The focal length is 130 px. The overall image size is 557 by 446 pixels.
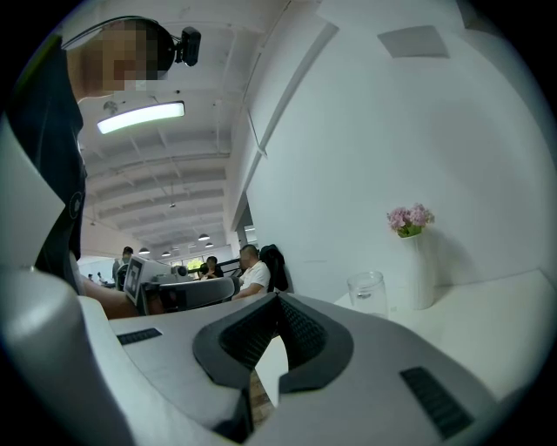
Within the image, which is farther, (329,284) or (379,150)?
(329,284)

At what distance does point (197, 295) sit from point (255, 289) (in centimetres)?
106.4

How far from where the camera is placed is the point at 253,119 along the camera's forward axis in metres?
1.301

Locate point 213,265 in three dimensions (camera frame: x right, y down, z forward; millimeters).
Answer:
(-1207, 765, 2232)

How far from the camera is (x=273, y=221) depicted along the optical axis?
1424mm

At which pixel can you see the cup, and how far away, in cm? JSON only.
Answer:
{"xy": [368, 292], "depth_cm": 18.9}

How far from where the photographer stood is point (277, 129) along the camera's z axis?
1.031 meters

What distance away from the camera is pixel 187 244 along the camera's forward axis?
184.06 inches

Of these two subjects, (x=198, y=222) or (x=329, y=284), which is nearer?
(x=329, y=284)

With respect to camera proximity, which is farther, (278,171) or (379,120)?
(278,171)

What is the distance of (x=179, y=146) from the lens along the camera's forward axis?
78.63 inches

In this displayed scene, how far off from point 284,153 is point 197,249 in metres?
5.313

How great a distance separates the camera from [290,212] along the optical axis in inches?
43.05

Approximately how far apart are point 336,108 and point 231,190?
2.849 m

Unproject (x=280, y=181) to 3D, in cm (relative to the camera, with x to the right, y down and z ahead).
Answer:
(1.5, -37.8, 114.4)

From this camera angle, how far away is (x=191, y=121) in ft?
5.581

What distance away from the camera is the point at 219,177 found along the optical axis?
3.398 m

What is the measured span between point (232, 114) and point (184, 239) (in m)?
4.781
